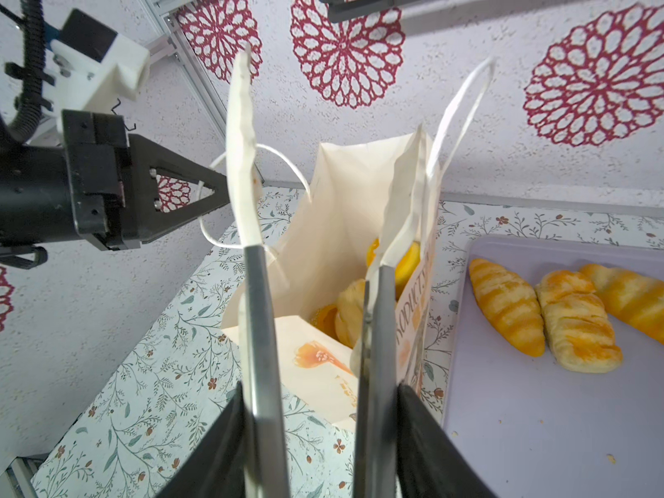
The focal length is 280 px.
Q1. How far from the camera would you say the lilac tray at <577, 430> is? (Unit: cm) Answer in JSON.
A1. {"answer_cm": 30.2}

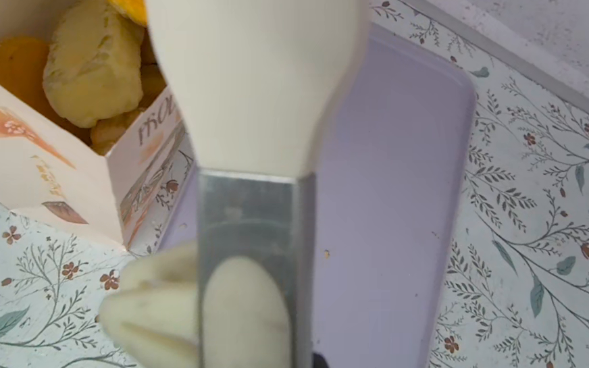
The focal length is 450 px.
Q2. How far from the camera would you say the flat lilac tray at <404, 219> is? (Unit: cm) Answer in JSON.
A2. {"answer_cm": 48.8}

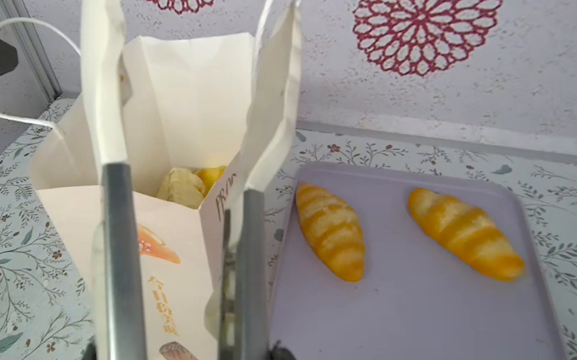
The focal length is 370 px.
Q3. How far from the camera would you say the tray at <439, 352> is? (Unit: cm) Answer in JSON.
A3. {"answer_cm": 43.0}

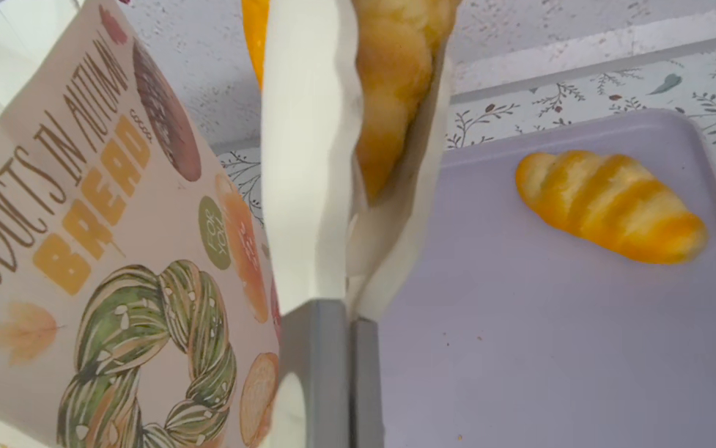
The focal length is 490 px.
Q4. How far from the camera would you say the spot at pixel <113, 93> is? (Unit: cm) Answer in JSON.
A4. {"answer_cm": 22.0}

